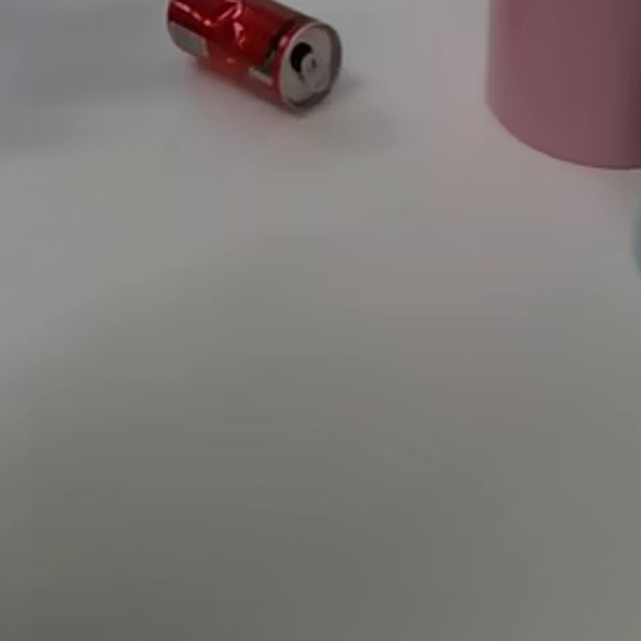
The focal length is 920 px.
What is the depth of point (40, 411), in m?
0.400
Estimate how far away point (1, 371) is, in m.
0.414
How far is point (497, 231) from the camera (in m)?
0.487
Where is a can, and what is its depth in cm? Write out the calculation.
Position in the image: (250, 38)
Edge pixels: (232, 80), (272, 1)
Apparent size = √((272 − 232)² + (80 − 1)²) = 89 px
True size ≈ 5.1 cm
Depth = focal length × true size / apparent size = 920 × 5.1 / 89 = 52.7 cm
